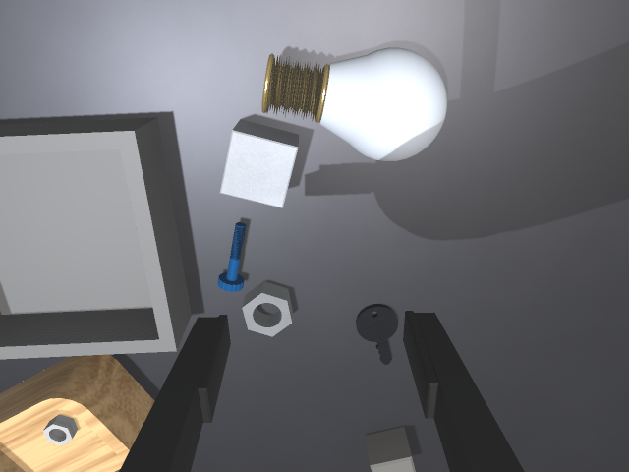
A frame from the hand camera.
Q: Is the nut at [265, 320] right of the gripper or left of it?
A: Left.
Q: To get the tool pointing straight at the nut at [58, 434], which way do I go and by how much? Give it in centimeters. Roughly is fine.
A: Left: 17 cm / down: 16 cm.
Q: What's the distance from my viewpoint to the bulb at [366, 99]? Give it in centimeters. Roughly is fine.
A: 19 cm.
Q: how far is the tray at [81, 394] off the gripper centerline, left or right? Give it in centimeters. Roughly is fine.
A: Left: 13 cm.
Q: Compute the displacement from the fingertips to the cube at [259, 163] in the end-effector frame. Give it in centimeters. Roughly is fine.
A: Left: 2 cm / up: 2 cm / forward: 9 cm.
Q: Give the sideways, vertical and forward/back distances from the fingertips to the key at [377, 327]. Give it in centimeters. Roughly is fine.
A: Right: 4 cm / down: 8 cm / forward: 11 cm.
